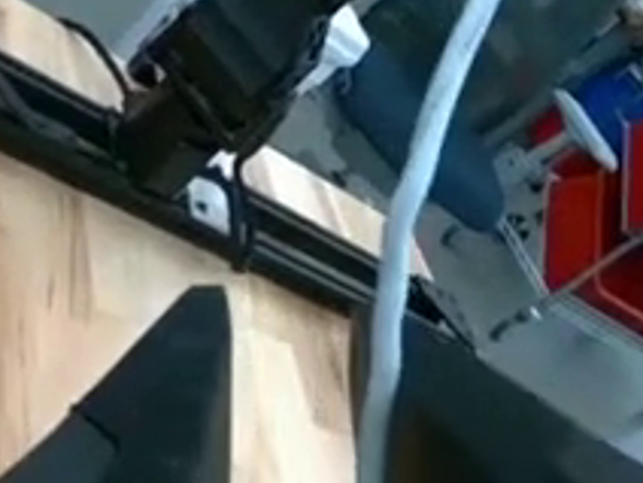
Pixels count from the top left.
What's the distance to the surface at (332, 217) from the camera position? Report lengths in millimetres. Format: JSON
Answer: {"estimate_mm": 877}
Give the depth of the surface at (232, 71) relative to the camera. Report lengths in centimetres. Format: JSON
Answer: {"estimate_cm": 57.7}
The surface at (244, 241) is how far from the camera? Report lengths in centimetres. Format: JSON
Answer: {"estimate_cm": 68.4}
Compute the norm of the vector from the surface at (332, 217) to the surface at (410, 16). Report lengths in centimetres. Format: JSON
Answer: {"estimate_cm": 164.4}
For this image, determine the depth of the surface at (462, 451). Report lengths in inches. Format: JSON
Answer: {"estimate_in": 3.0}
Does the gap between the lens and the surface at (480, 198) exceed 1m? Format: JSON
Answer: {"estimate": true}
